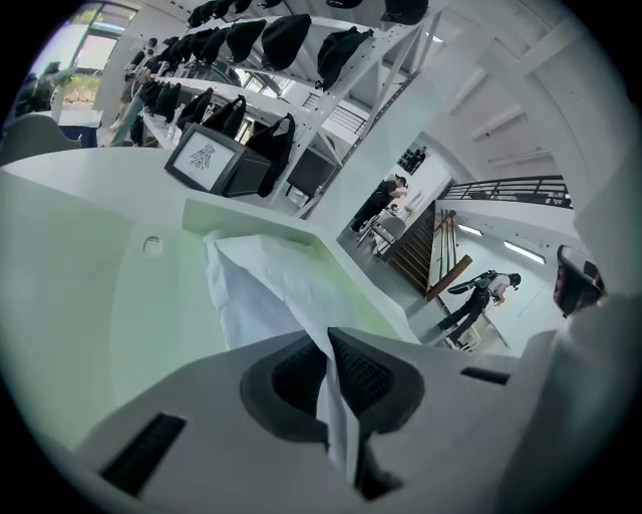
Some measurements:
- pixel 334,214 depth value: 35.4 in
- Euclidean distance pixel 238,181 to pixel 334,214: 27.0 in
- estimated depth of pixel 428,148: 183.4 in
